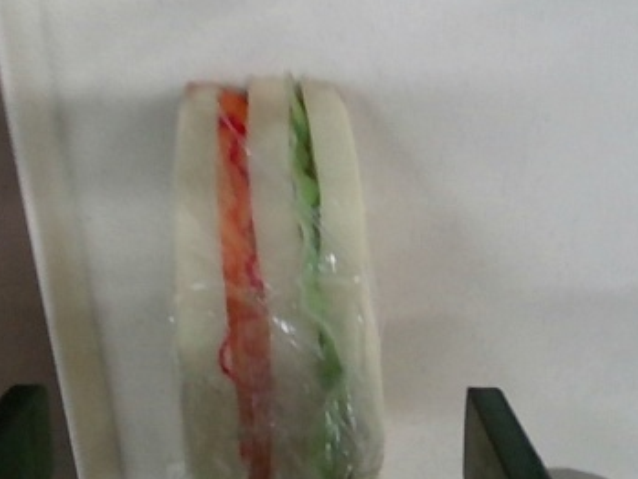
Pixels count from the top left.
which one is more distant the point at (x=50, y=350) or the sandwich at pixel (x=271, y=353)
Depth comparison of the point at (x=50, y=350) and the sandwich at pixel (x=271, y=353): the farther is the point at (x=50, y=350).
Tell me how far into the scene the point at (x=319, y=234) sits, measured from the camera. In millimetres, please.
From the viewpoint of this photo, the point at (x=319, y=234) is 174 mm away.
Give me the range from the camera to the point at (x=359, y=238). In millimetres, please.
In camera coordinates, the point at (x=359, y=238) has a depth of 176 mm.
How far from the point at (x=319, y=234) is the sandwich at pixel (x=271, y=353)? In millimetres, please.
As the crow flies, the sandwich at pixel (x=271, y=353) to the point at (x=319, y=234) is 30 mm.
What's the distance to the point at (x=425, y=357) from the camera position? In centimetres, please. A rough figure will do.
From where the picture was taken, the point at (x=425, y=357) is about 24 cm away.
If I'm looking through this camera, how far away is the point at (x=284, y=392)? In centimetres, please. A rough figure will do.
The depth of the point at (x=284, y=392) is 17 cm.
